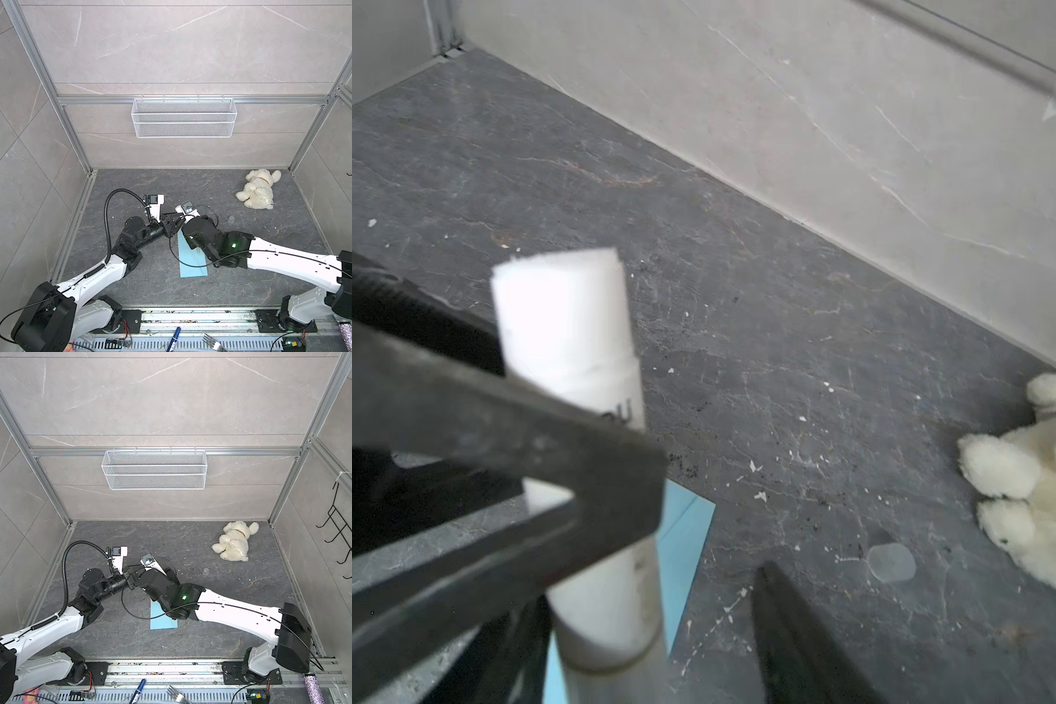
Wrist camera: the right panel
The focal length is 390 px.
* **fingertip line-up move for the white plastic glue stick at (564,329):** left: 1 cm, up: 6 cm
